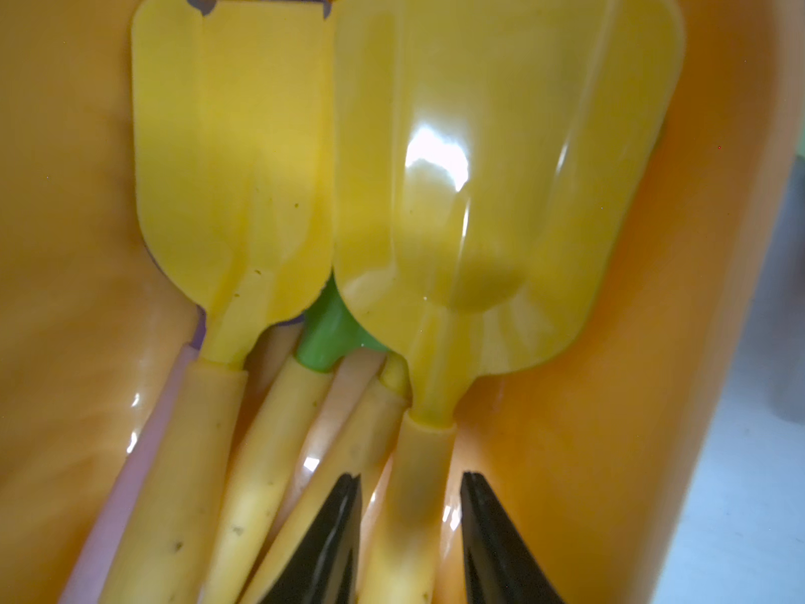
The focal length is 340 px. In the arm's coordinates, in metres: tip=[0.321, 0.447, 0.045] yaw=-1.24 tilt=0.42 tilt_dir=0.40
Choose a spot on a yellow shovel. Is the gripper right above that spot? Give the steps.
Yellow shovel: pixel (232, 72)
Spot straight below the gripper: (403, 494)
Gap right in the picture ≈ -0.048 m
Gap up in the picture ≈ 0.109 m
Picture right, in the arm's axes = (cos(yaw), sin(yaw)) = (cos(-1.24), sin(-1.24)) = (0.325, -0.946)
Picture up, in the arm's axes = (-sin(yaw), cos(yaw)) = (0.946, 0.325)
Move = gap right × picture right + gap up × picture up = -0.048 × (0.325, -0.946) + 0.109 × (0.946, 0.325) = (0.088, 0.081) m
Goal = tip + move = (0.321, 0.447) + (0.088, 0.081) = (0.409, 0.528) m
Length of the move = √(0.088² + 0.081²) = 0.120 m
Lined up (within 0.02 m)? 0.120 ≥ 0.02, so no
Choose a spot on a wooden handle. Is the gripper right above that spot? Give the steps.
Wooden handle: pixel (161, 558)
Spot straight below the gripper: (403, 494)
Gap right in the picture ≈ -0.061 m
Gap up in the picture ≈ -0.011 m
Picture right, in the arm's axes = (cos(yaw), sin(yaw)) = (cos(-1.24), sin(-1.24)) = (0.325, -0.946)
Picture up, in the arm's axes = (-sin(yaw), cos(yaw)) = (0.946, 0.325)
Move = gap right × picture right + gap up × picture up = -0.061 × (0.325, -0.946) + (-0.011) × (0.946, 0.325) = (-0.030, 0.054) m
Goal = tip + move = (0.321, 0.447) + (-0.030, 0.054) = (0.291, 0.501) m
Length of the move = √((-0.030)² + 0.054²) = 0.062 m
Lined up (within 0.02 m)? 0.062 ≥ 0.02, so no
